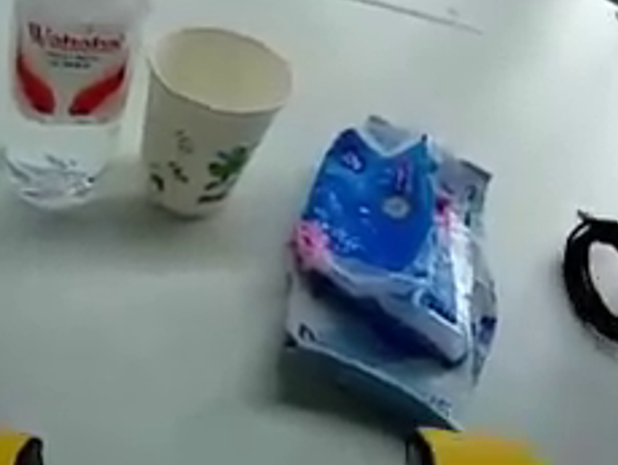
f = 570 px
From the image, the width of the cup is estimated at 5.5 cm.
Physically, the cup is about 9.5 cm in length.
